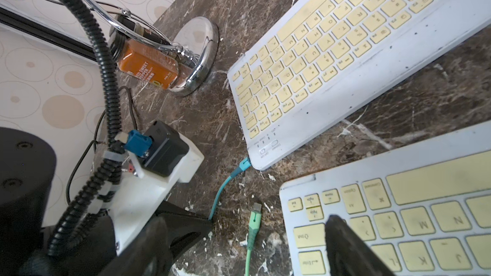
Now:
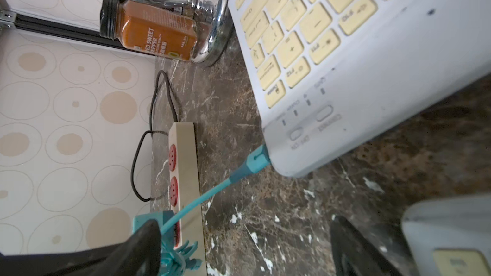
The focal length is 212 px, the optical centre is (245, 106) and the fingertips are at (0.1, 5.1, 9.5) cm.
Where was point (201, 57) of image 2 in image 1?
[177, 89]
